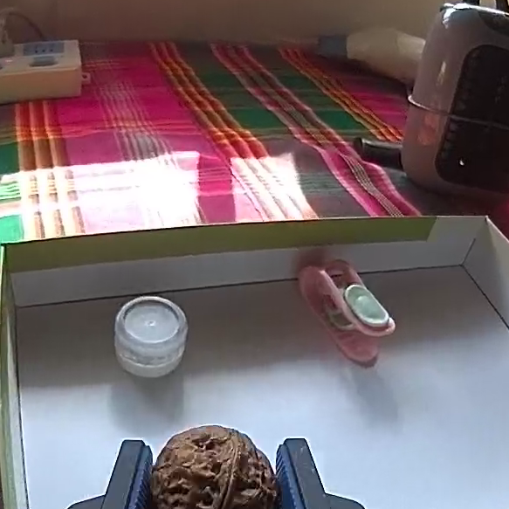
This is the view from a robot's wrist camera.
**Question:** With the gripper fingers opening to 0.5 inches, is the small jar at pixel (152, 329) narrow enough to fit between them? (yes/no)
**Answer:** no

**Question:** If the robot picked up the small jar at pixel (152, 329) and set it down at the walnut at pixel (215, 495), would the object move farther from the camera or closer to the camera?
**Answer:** closer

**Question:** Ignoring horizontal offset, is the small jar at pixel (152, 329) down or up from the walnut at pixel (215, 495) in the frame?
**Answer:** up

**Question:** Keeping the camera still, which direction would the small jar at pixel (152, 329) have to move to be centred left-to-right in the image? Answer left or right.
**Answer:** right

